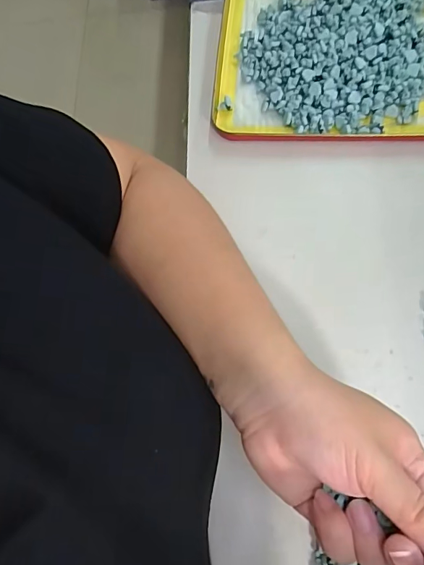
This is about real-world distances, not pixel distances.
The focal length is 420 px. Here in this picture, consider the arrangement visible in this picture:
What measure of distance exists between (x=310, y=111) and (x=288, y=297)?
0.178 meters

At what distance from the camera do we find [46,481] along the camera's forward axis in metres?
0.162

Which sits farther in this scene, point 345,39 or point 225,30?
point 225,30

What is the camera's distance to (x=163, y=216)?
0.983ft

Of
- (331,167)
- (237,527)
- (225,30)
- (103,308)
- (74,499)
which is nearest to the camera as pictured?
(74,499)

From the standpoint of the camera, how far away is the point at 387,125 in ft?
1.220

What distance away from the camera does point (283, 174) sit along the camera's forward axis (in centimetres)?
38.0

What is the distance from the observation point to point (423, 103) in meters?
0.376

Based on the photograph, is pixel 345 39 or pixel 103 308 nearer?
pixel 103 308

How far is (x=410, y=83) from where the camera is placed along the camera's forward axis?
1.234 ft

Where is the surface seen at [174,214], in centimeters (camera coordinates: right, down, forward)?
(-2.5, -4.7, 30.0)

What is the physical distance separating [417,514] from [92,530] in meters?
0.139

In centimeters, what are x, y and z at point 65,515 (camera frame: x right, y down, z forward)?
(-5.4, 8.6, 16.0)

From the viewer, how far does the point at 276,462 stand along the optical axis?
21.1 centimetres

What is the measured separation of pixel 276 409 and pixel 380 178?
9.57 inches

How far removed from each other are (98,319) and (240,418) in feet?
0.303

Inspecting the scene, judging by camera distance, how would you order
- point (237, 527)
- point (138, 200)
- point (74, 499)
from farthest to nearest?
point (138, 200)
point (237, 527)
point (74, 499)

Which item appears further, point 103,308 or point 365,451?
point 103,308

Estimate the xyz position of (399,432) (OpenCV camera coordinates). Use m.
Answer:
(0.096, 0.077, 0.207)

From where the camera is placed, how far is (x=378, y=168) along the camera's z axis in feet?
1.181

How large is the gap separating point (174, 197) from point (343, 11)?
0.278 metres

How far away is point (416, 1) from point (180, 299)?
15.95 inches

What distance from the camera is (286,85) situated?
398 mm
